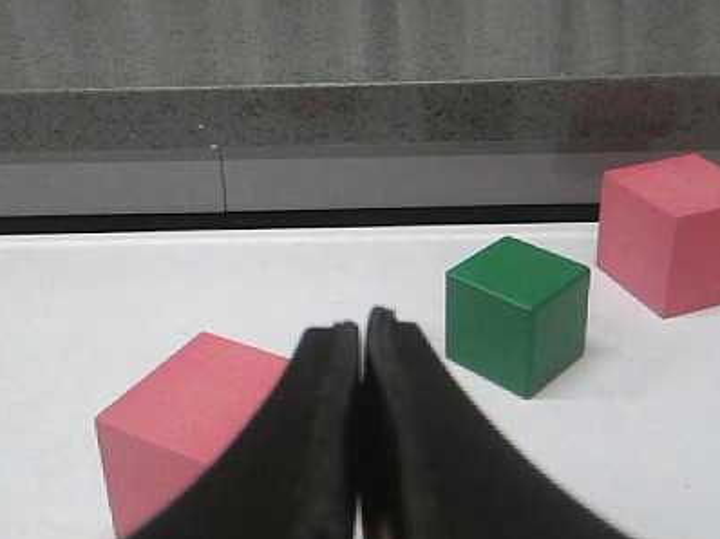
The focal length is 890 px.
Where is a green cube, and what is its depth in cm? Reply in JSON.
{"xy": [516, 297], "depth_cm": 39.3}
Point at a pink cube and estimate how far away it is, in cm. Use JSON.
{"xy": [686, 221], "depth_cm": 43.9}
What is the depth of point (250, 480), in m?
0.08
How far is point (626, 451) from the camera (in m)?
0.38
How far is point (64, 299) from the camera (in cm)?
49.8
